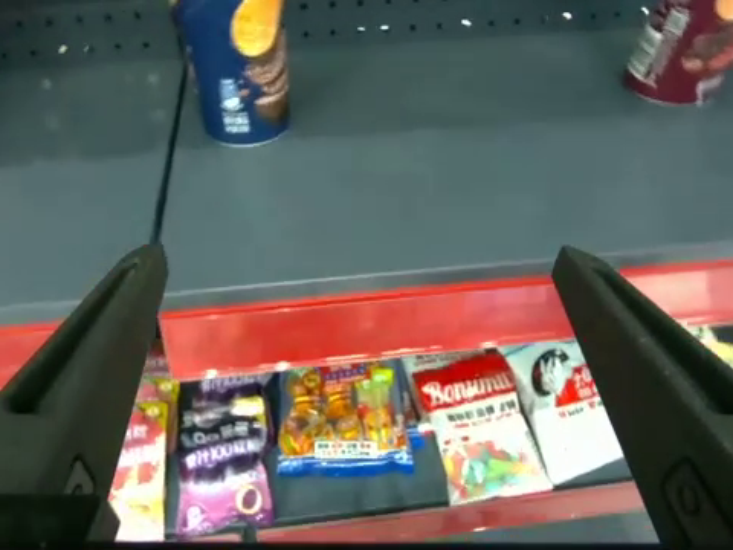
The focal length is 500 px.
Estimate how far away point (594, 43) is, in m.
0.442
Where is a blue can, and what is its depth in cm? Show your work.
Location: (231, 69)
Edges: (194, 74), (287, 69)
Span in pixels = sqrt((287 - 194)^2 + (74 - 69)^2) = 93 px
True span: about 6.0 cm
Distance from the camera = focal length * true span / span in pixels = 500 * 6.0 / 93 = 32.3 cm
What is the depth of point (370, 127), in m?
0.361
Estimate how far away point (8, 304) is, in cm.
25.9
